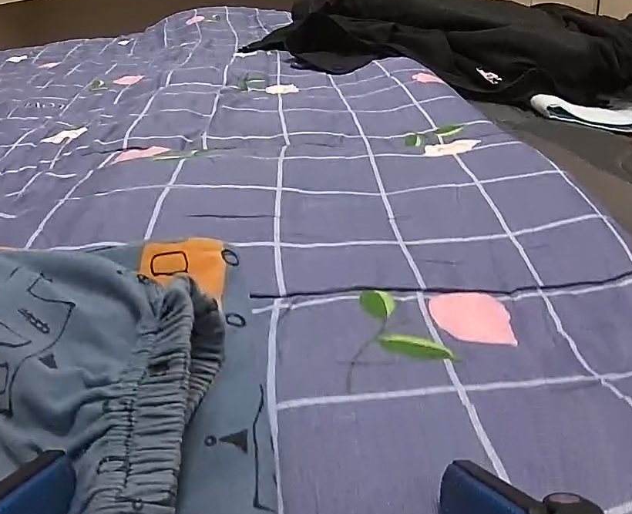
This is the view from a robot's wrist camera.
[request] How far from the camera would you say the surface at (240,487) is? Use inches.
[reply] 6.0
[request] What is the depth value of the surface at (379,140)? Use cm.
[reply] 47.8
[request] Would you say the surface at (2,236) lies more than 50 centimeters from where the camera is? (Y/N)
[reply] N
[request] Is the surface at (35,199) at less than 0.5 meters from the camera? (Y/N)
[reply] Y
